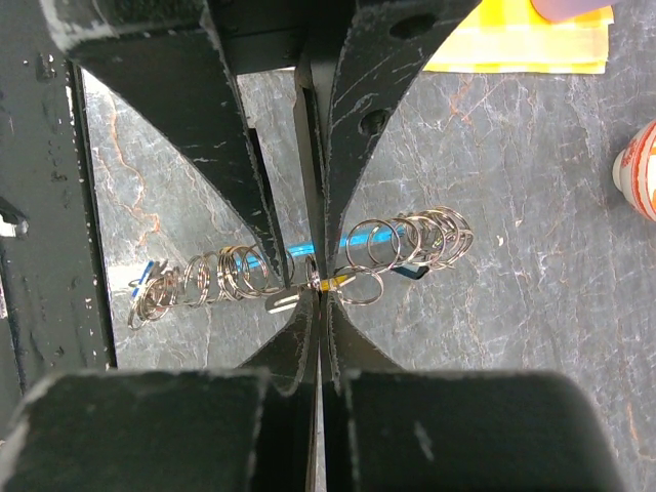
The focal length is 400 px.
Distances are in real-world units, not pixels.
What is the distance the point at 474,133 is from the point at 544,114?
8.0 cm

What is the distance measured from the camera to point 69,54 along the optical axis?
53 millimetres

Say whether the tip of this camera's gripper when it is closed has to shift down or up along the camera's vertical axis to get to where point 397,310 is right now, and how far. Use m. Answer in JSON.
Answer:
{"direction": "down", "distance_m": 0.037}

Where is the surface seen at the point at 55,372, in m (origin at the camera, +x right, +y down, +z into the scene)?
(-0.206, 0.096, 0.302)

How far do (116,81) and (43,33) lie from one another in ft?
0.950

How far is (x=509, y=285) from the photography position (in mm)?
398

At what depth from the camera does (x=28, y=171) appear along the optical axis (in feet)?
0.917

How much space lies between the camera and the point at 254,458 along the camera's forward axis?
0.035 metres

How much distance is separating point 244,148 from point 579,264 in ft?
1.423

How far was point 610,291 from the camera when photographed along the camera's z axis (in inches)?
17.02

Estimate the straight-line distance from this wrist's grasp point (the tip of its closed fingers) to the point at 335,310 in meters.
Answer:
0.023

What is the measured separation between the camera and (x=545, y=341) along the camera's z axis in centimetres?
41.9

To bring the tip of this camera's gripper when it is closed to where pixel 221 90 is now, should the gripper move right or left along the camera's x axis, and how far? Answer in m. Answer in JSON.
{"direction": "left", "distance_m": 0.017}

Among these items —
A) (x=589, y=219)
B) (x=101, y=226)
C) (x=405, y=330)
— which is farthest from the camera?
(x=589, y=219)

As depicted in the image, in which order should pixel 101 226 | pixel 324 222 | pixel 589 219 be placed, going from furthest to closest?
pixel 589 219, pixel 101 226, pixel 324 222

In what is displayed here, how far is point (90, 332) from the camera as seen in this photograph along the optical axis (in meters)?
0.306

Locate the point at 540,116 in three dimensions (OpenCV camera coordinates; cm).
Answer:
(20.4, -12.4, 37.9)

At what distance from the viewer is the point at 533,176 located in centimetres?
38.6

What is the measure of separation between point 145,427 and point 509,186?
0.404m

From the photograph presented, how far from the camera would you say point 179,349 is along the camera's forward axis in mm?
325

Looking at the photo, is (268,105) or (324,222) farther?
(268,105)

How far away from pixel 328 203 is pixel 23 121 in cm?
27.3

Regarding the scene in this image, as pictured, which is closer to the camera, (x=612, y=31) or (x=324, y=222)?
(x=324, y=222)

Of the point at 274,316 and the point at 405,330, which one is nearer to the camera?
the point at 274,316

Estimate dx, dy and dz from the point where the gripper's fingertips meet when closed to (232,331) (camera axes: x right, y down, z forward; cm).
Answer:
(-7.6, 5.0, 18.5)

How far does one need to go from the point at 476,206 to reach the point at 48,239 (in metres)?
0.355

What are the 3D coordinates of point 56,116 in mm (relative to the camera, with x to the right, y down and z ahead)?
(-190, -92, 280)
